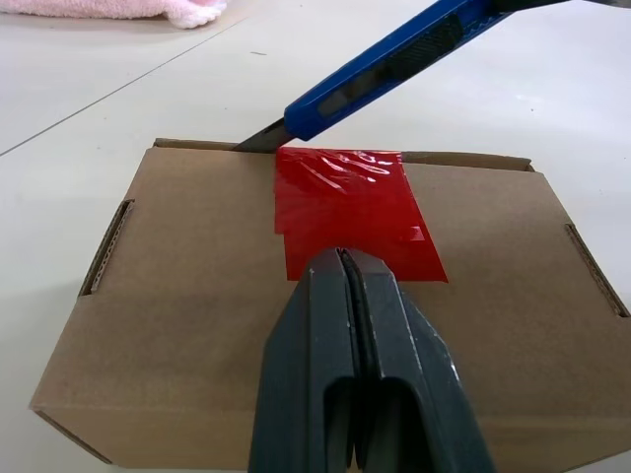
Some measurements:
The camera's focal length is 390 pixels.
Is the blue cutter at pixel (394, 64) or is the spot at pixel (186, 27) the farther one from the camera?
the spot at pixel (186, 27)
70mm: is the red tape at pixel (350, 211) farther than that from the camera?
yes
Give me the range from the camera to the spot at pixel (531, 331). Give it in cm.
9.6cm
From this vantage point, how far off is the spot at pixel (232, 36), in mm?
325mm
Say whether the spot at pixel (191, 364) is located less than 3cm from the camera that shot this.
no
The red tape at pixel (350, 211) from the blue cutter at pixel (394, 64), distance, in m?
0.045m
